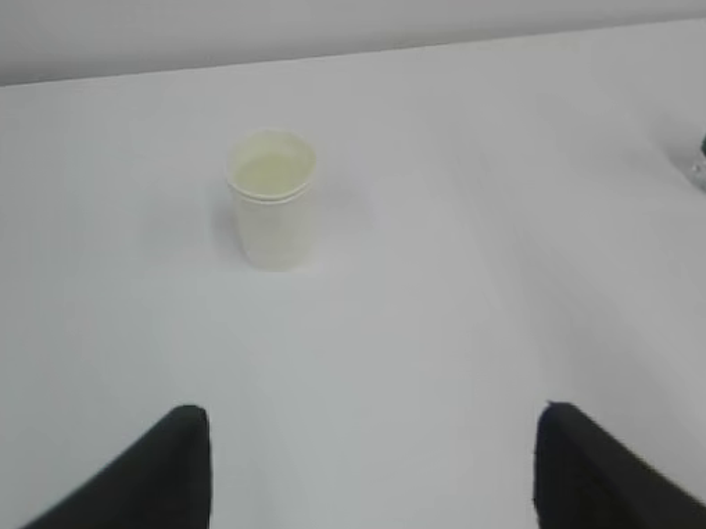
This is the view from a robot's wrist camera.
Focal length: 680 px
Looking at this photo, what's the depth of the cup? approximately 503 mm
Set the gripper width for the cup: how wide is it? approximately 54 mm
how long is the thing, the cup approximately 103 mm
